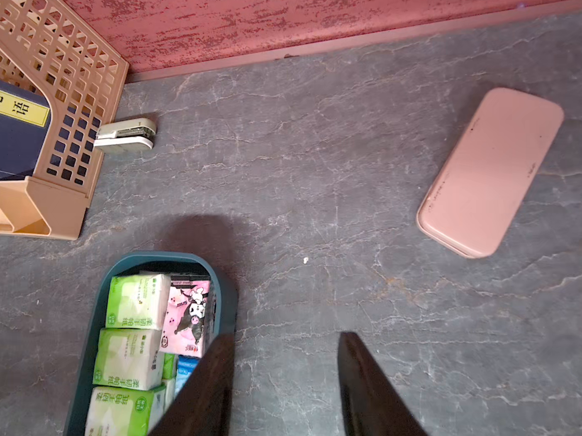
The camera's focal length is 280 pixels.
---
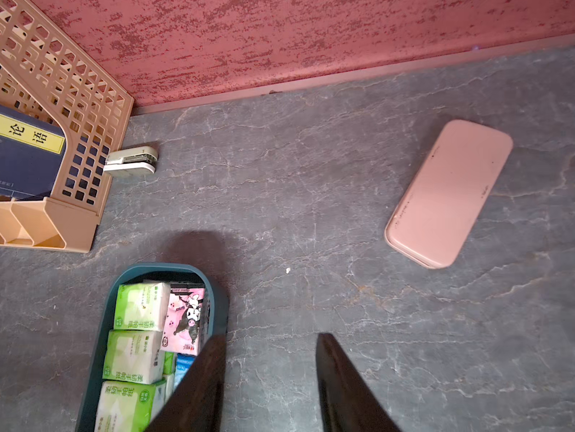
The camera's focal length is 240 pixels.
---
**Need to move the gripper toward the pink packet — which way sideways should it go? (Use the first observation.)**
Left.

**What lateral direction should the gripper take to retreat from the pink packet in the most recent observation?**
Right.

